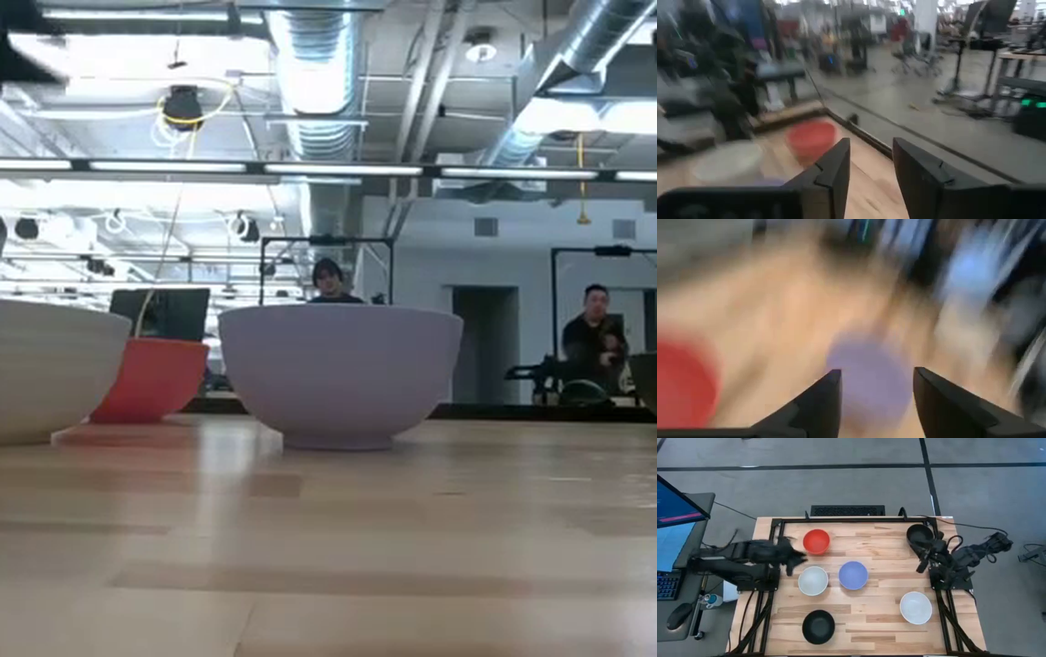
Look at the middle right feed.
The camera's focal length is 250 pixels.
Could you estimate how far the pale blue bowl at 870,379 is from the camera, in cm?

It's 35.3 cm away.

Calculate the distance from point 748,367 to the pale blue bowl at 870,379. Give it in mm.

About 170 mm apart.

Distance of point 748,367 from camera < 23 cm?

no

